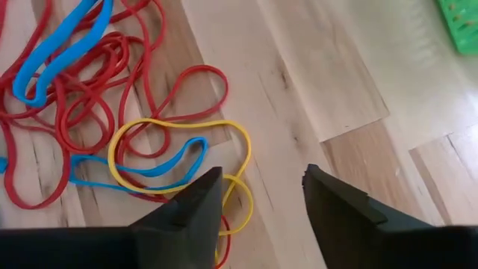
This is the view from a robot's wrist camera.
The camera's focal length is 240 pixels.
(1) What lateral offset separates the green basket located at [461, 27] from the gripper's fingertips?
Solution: Right: 110 mm.
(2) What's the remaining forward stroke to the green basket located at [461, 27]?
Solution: 50 mm.
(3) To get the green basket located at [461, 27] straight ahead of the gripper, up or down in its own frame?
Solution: Up.
